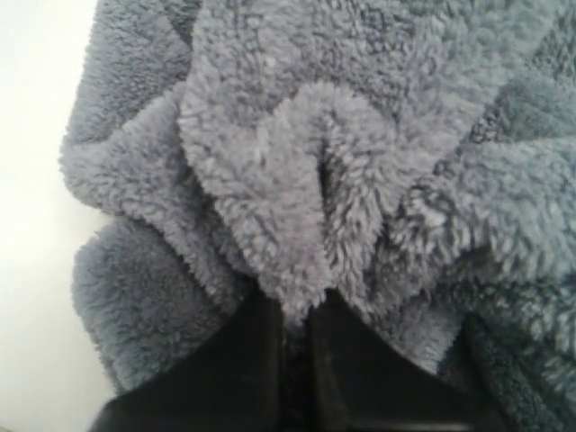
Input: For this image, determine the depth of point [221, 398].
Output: Roughly 5.7 cm.
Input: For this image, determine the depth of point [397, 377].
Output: Roughly 6.5 cm.
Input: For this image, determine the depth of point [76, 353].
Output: Roughly 18.9 cm.
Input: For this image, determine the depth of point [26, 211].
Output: Roughly 21.9 cm.
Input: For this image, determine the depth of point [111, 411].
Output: Roughly 5.3 cm.
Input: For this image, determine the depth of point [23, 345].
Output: Roughly 19.7 cm.
